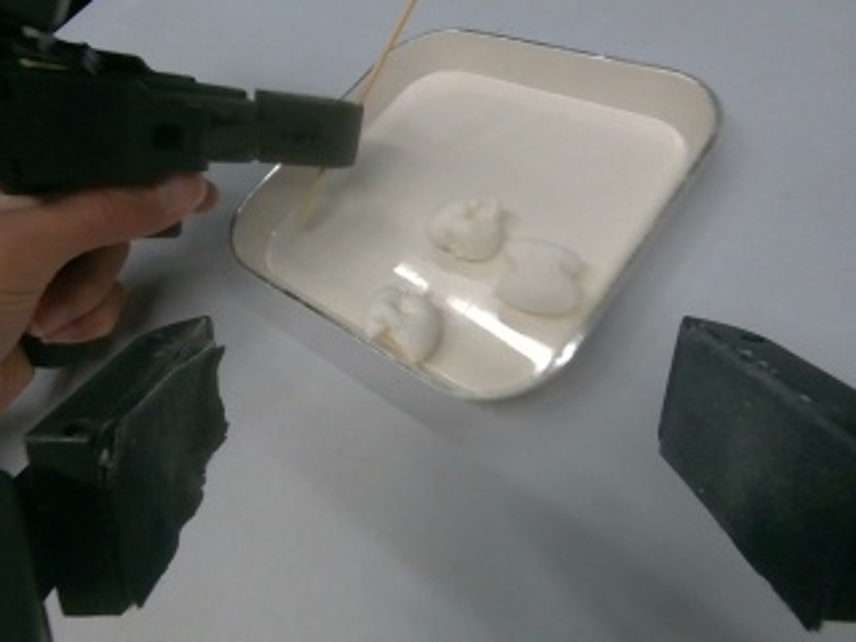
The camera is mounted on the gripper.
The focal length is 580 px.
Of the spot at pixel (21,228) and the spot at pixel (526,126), the spot at pixel (21,228) is higher.
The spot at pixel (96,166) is 8.4 cm above the table.
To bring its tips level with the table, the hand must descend 7.9 cm.
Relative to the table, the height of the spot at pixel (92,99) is 9.8 cm.
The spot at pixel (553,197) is 0.0 cm above the table.
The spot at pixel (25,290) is 6.7 cm above the table.
